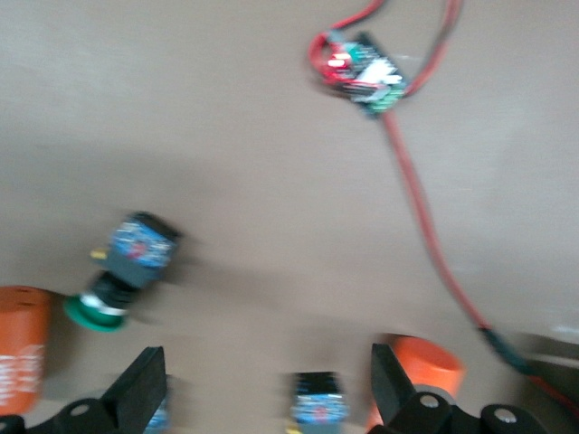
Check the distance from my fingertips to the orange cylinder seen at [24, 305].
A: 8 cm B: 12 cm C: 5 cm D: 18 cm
D: 18 cm

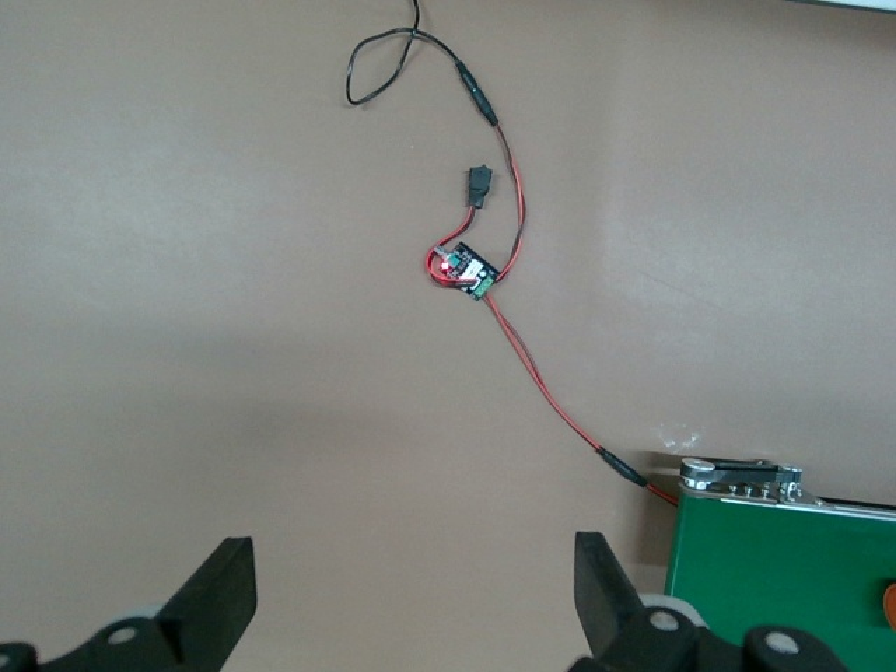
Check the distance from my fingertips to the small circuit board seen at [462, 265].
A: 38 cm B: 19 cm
A: 38 cm

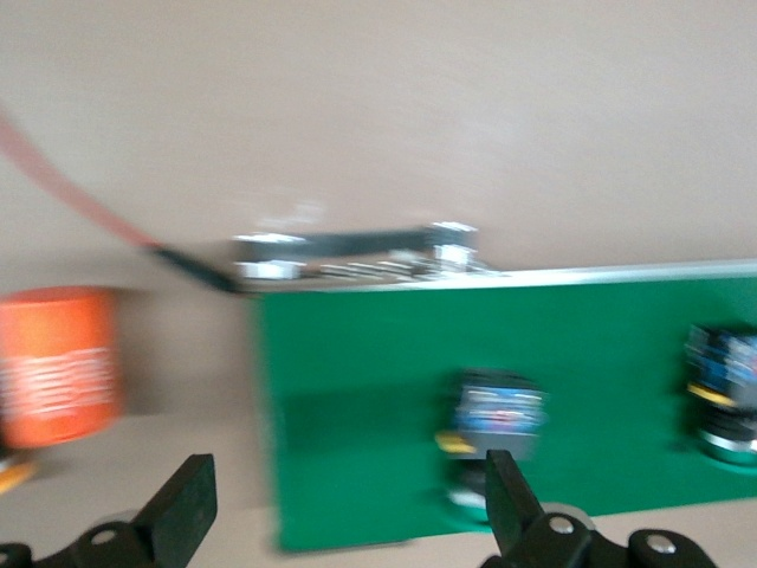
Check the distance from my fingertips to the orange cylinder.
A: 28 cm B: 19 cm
B: 19 cm

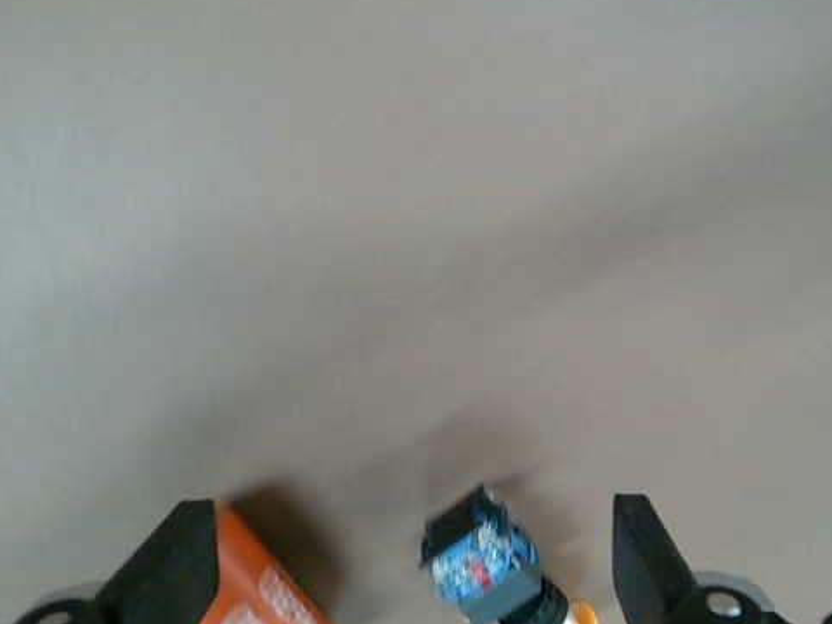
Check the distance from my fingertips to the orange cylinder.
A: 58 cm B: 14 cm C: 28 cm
B: 14 cm

